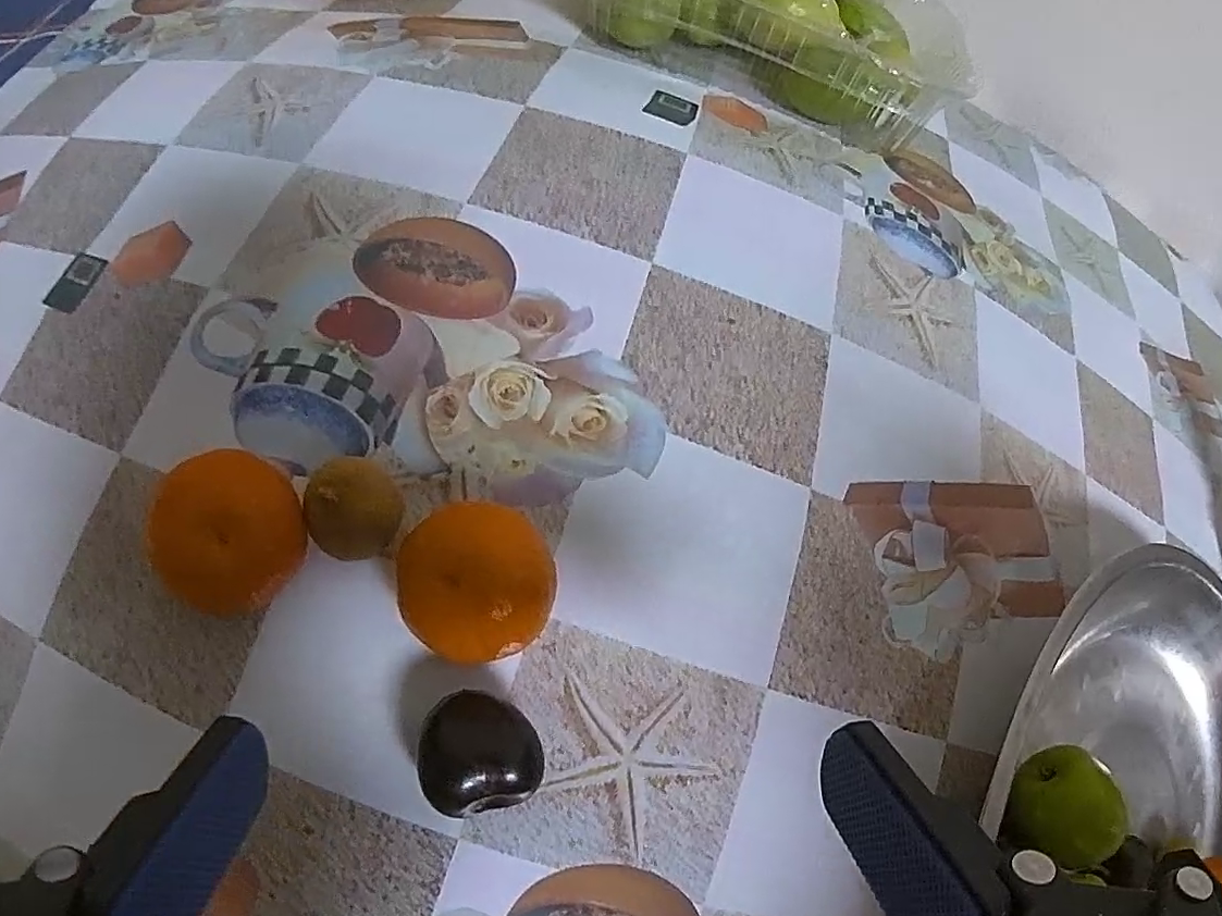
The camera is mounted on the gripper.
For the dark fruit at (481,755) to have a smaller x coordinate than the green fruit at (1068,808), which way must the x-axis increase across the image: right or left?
right

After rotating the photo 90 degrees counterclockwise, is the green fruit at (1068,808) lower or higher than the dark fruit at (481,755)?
higher

